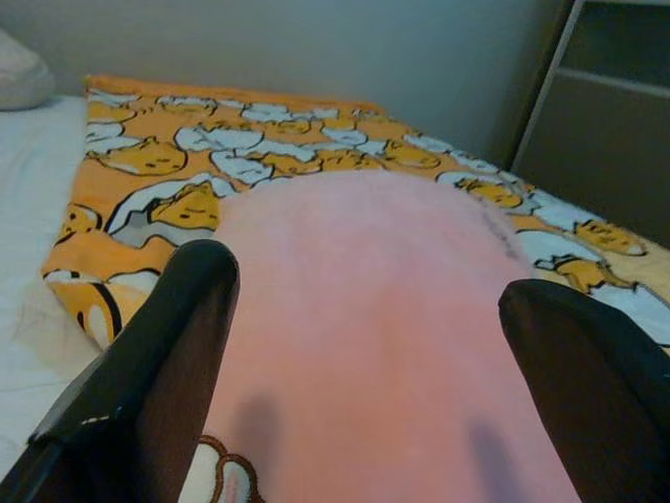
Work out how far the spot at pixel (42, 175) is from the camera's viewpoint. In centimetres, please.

58.0 cm.

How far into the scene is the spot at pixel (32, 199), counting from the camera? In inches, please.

I'd estimate 20.5 in.

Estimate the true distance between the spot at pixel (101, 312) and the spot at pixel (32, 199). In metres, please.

It comes to 0.312 m.

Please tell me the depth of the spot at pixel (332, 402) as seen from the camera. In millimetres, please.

Around 154 mm.

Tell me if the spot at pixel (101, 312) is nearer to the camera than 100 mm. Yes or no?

No

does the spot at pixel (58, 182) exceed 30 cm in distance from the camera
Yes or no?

Yes

